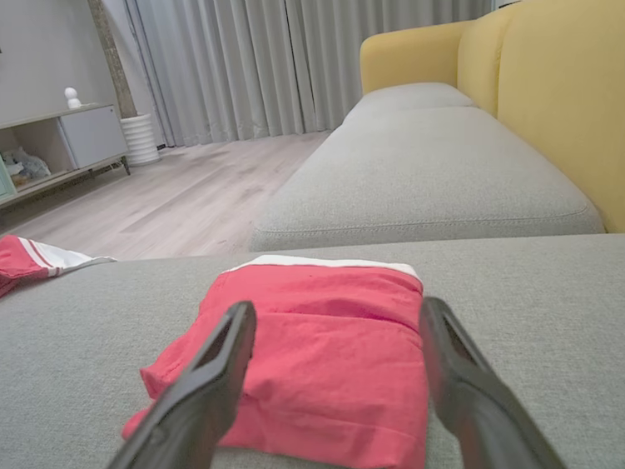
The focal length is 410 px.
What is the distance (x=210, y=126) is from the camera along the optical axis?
3912 mm

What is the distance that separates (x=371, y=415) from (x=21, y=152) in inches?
115.04

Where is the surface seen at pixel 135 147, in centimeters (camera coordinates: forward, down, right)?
(326.0, -65.6, -134.3)

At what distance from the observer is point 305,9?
3.422 meters

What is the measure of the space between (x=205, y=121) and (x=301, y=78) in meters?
0.966

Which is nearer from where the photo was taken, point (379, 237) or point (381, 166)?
point (379, 237)

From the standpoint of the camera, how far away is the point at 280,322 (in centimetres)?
22.9

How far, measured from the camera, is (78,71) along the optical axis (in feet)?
10.217

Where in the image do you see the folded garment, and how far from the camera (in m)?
[331,346], 0.205 m

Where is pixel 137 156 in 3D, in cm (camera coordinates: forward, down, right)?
(329.0, -59.3, -133.9)

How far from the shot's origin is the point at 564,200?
23.47 inches

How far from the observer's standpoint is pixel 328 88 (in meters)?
3.599

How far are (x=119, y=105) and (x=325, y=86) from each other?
1626mm

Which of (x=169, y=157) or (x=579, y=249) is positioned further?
(x=169, y=157)

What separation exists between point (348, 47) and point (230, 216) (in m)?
2.231

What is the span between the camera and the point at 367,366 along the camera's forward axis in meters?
0.194

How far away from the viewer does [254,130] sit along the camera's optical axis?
3859 millimetres

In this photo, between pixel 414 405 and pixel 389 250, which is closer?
pixel 414 405
